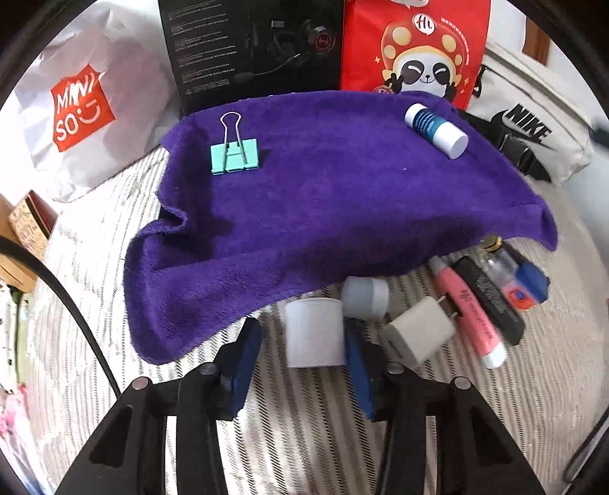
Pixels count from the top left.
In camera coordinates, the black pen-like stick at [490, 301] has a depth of 118 mm.
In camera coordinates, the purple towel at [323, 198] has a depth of 168 mm.
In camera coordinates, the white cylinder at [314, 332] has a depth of 103 mm.
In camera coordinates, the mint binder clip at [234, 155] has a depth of 179 mm.
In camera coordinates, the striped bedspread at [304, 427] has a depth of 100 mm.
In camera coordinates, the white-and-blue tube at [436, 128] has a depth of 191 mm.
